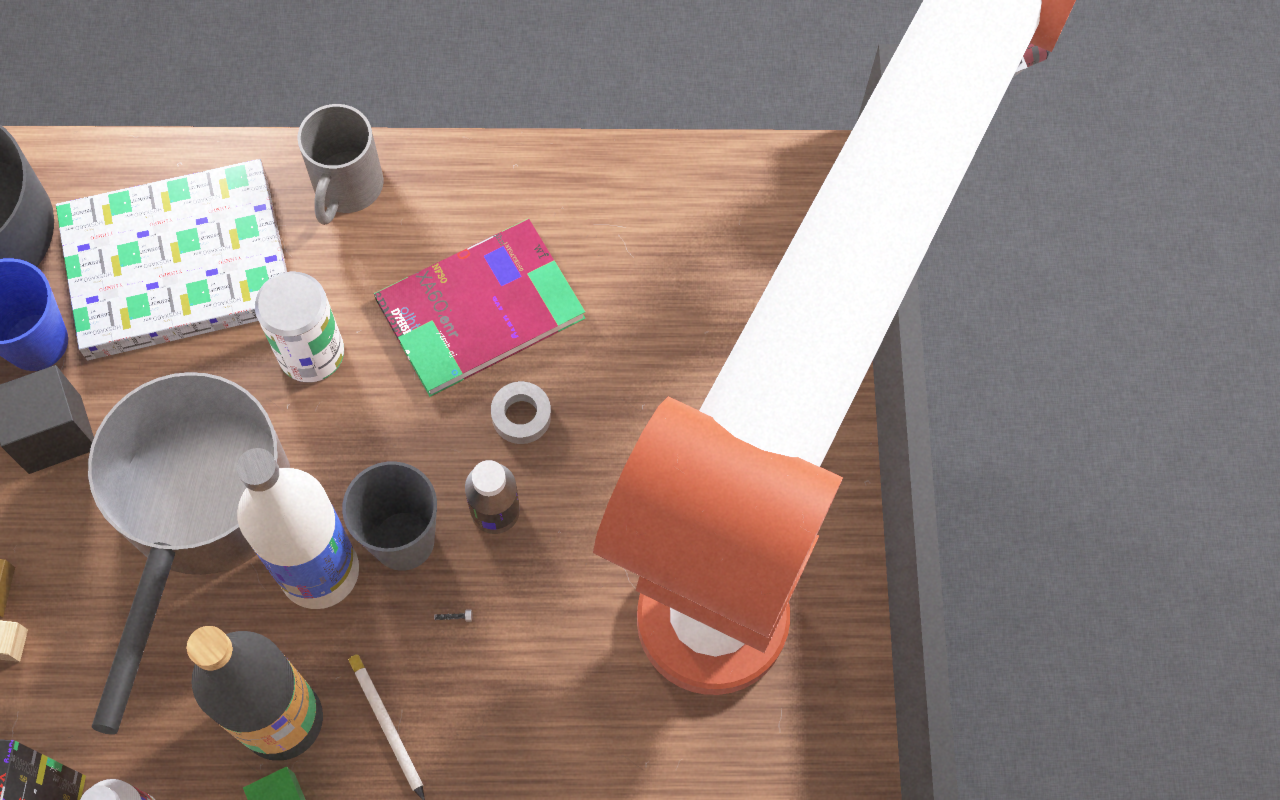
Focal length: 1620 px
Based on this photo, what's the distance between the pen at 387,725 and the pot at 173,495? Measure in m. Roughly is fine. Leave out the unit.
0.3
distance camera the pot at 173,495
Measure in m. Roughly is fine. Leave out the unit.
1.5
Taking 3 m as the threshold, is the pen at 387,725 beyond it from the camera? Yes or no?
no
